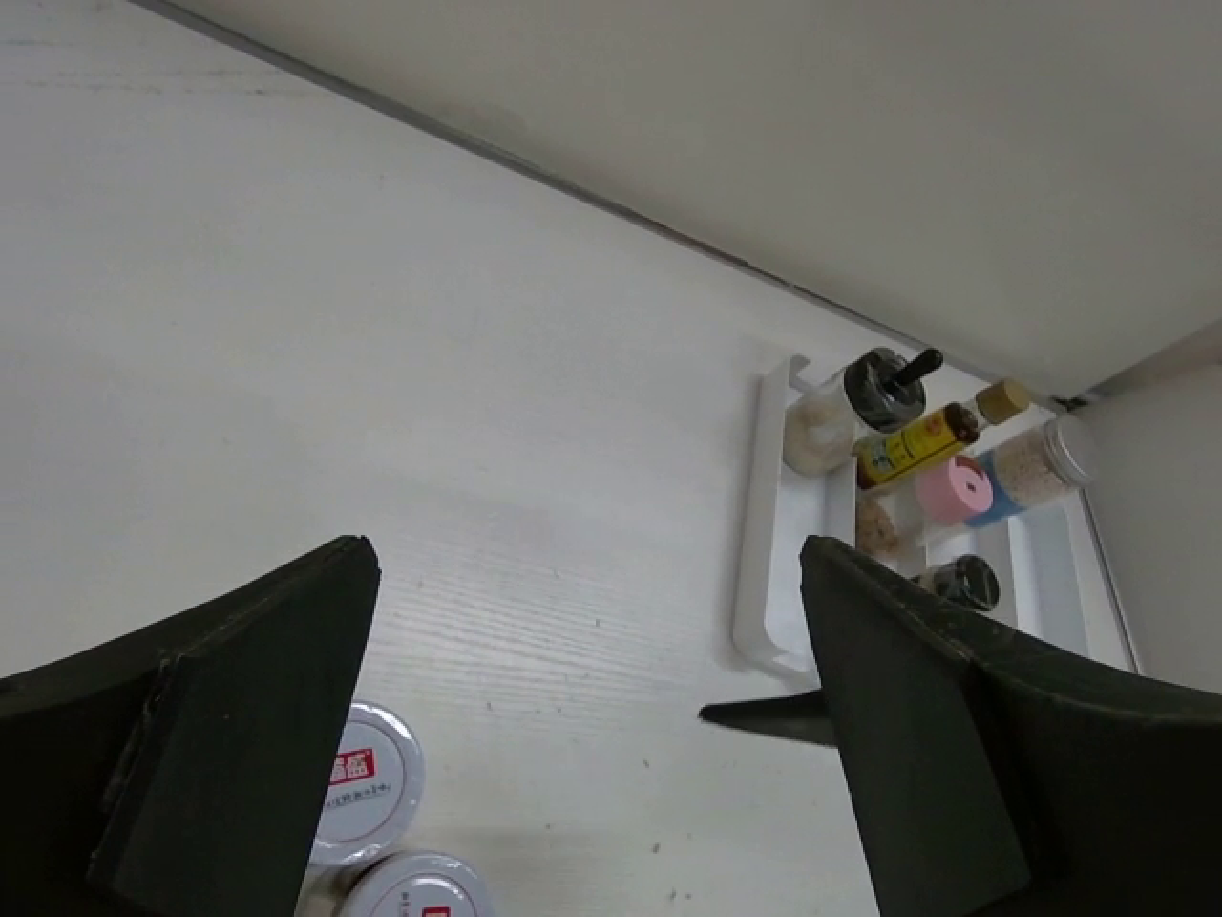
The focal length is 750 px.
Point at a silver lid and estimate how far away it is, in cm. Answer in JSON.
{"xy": [1066, 438], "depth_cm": 56.0}
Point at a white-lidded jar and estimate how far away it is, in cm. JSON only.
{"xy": [375, 791], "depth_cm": 29.4}
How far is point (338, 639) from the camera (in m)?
0.126
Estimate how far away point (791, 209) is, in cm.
67.1
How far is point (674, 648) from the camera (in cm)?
49.8
